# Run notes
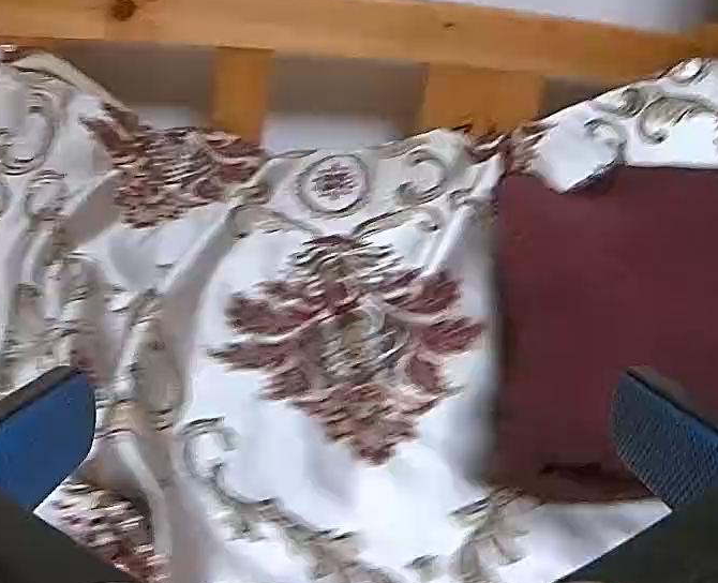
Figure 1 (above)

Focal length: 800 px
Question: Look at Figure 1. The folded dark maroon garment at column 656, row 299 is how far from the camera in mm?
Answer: 518 mm

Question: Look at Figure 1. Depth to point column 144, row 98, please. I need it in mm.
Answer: 681 mm

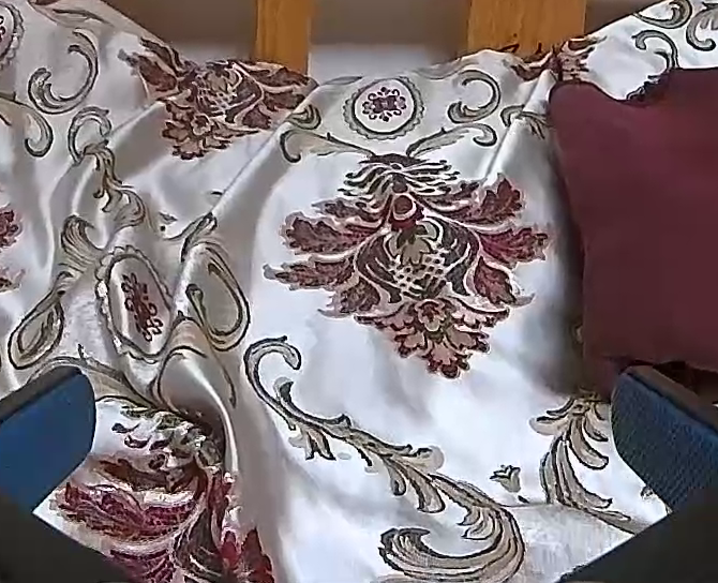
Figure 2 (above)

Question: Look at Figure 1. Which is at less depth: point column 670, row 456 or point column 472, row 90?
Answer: point column 670, row 456

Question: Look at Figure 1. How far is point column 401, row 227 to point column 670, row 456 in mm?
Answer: 494 mm

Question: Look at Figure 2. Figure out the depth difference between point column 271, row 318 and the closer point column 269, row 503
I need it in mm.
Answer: 114 mm

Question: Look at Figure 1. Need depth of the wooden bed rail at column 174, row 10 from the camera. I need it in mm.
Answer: 635 mm

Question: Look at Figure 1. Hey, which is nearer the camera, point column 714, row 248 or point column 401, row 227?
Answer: point column 714, row 248

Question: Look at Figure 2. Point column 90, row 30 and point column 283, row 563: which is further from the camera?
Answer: point column 90, row 30

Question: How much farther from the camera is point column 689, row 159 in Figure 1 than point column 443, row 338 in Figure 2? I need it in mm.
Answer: 176 mm

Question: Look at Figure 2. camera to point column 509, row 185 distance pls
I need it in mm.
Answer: 520 mm

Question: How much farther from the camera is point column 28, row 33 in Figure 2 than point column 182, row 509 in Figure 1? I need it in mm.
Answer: 184 mm

